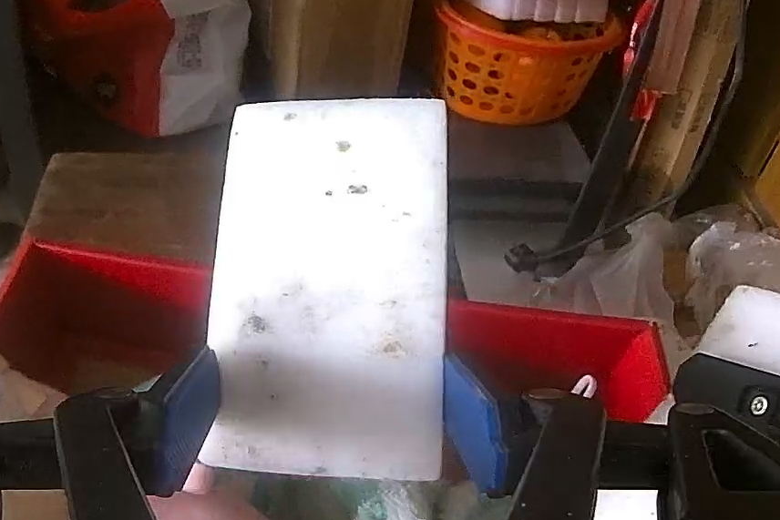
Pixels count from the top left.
Test: the white foam block at (327, 305) width greater than 0.068 m?
A) Yes B) No

B

Guess the length of the white foam block at (327, 305).
A) 0.09 m B) 0.18 m

A

how far is the red box at (79, 317) from the white foam block at (327, 305) in real life
A) 0.19 m B) 0.36 m

A

What's the distance from my viewpoint to the red box?
A) 0.07 m B) 0.14 m C) 0.30 m

C

